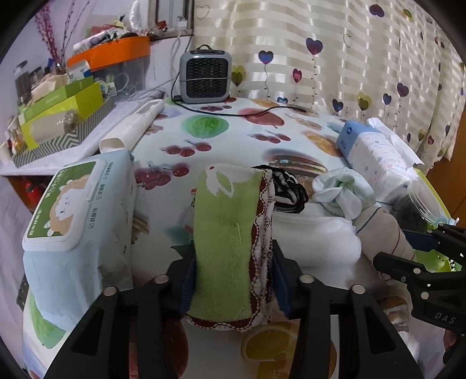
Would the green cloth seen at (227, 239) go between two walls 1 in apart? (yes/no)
No
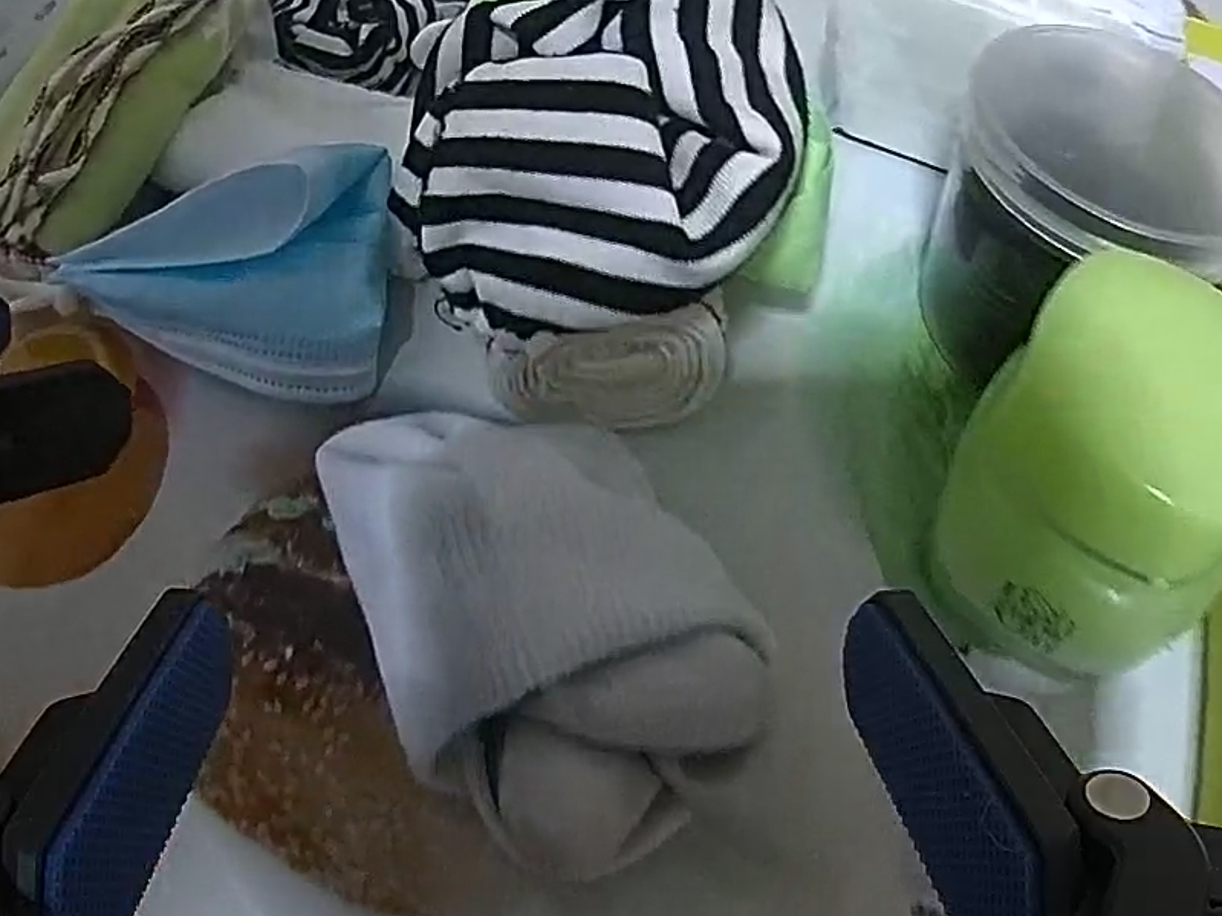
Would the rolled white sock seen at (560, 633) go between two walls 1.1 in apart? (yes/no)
No
